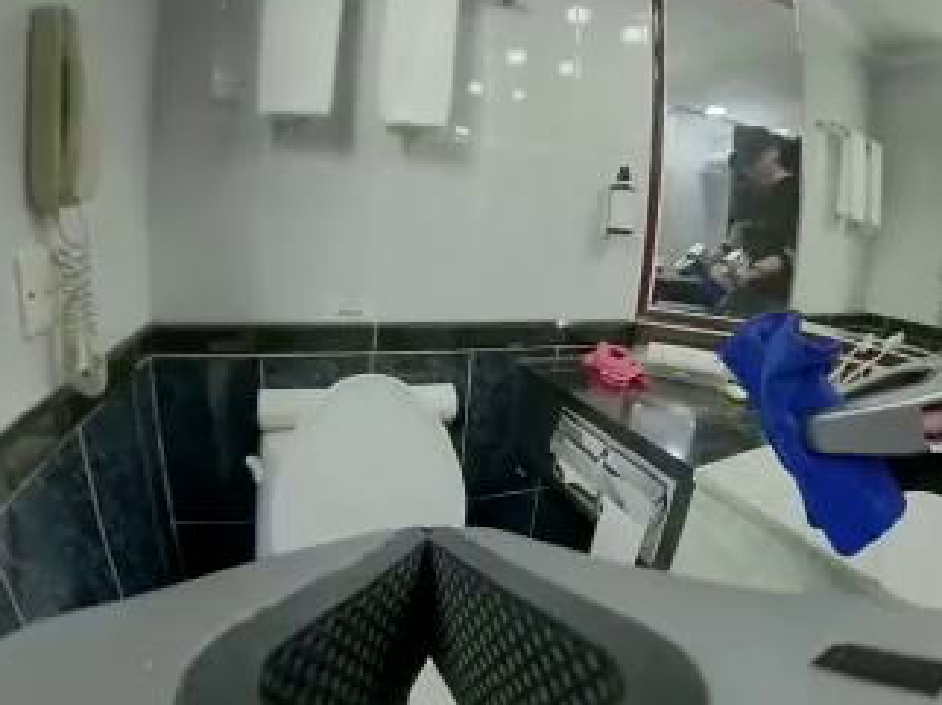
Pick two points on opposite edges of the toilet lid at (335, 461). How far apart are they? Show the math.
True size: about 30.6 cm
Edges: (274, 471), (448, 444)
Size in the image = sqrt((448 - 274)^2 + (471 - 444)^2) = 176 px
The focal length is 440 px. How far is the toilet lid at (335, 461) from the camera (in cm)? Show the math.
Distance = focal length * true size / size in the image = 440 * 30.6 / 176 = 76.5 cm
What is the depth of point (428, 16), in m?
0.755
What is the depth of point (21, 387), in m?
0.360
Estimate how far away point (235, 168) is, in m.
0.789
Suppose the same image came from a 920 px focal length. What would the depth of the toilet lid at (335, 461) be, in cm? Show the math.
Distance = focal length * true size / size in the image = 920 * 30.6 / 176 = 160.0 cm
